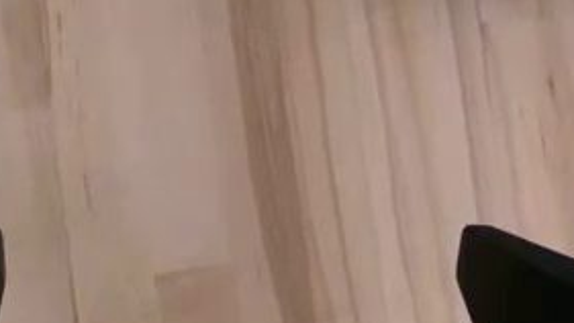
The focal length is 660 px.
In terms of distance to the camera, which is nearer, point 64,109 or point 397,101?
point 64,109

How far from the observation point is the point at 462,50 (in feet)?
1.47

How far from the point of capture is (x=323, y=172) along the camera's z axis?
0.41 meters

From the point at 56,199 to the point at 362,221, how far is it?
0.19 meters

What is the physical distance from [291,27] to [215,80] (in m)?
0.06

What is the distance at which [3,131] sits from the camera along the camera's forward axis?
0.35m

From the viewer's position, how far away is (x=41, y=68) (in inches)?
14.18

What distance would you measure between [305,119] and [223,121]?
5.1cm

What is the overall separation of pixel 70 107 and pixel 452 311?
268 millimetres

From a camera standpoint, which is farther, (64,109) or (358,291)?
(358,291)

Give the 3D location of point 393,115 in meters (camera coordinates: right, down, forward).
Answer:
(0.064, -0.029, 0.431)

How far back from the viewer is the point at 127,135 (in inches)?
14.78

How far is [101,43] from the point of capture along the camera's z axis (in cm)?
37.2

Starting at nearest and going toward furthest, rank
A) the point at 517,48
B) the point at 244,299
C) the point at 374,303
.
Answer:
the point at 244,299 < the point at 374,303 < the point at 517,48

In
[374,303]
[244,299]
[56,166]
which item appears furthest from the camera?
[374,303]

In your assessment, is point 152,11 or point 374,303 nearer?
point 152,11

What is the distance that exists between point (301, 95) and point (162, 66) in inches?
3.43

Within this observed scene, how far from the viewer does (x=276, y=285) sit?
0.40 metres

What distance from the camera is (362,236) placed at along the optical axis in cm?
42.2

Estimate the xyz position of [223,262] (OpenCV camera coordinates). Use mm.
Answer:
(-39, 59, 392)

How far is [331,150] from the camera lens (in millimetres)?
417

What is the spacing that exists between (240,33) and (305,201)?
0.11 meters

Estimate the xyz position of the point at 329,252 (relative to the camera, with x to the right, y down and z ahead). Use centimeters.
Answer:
(2.4, 5.5, 41.5)
